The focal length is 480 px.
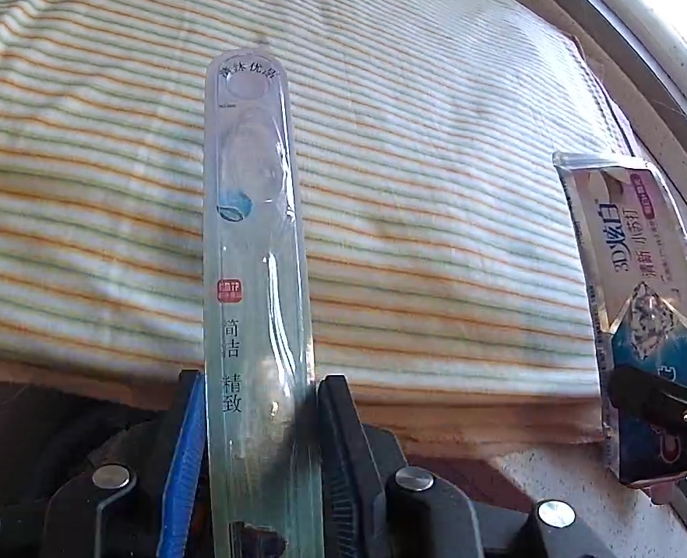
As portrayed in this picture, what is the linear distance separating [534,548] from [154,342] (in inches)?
6.03

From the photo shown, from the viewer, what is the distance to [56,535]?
5.7 centimetres

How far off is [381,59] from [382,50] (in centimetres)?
1.2

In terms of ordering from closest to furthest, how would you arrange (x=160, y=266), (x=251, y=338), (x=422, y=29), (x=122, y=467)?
(x=122, y=467), (x=251, y=338), (x=160, y=266), (x=422, y=29)

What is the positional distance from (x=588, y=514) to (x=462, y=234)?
201 millimetres

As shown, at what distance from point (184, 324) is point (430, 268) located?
0.121 meters

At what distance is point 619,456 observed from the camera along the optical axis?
188 millimetres

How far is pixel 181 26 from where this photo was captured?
23.7cm

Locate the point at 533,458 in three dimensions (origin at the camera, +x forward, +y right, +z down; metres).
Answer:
(0.252, 0.114, 0.102)

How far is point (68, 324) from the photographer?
0.160 m

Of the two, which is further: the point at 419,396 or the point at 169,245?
the point at 419,396

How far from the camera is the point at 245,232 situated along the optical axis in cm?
13.2

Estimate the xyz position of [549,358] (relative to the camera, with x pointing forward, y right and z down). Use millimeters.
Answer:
(250, 116, 43)

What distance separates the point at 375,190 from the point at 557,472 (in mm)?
199

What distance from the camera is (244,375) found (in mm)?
119

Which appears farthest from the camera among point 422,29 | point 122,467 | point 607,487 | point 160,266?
point 422,29

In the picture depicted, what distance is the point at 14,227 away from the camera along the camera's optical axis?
0.517 ft

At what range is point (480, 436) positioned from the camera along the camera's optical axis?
0.236 metres

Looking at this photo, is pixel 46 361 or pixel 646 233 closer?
pixel 46 361

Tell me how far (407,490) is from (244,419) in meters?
0.051

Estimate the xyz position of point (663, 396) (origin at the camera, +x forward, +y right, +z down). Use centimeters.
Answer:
(16.4, 13.5, 4.7)

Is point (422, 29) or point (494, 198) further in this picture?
point (422, 29)

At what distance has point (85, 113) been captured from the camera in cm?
18.7
